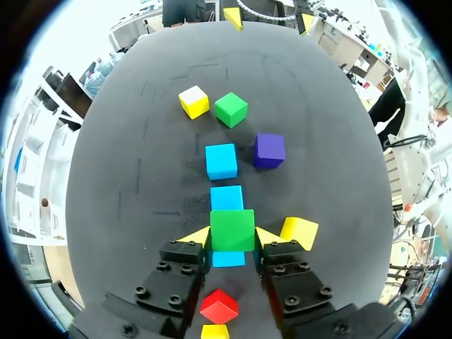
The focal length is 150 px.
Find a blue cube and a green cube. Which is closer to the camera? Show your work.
Blue cube: at (220, 155), depth: about 15.1 cm
Green cube: at (231, 226), depth: about 10.1 cm
Compare the depths: 10.1 < 15.1
Closer to the camera: green cube
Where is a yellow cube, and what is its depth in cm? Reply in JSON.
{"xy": [193, 99], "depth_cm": 17.0}
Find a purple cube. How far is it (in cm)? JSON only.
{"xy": [269, 146], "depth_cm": 15.5}
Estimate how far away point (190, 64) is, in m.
0.24
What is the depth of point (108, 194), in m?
0.16
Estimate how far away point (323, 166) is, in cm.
18.4
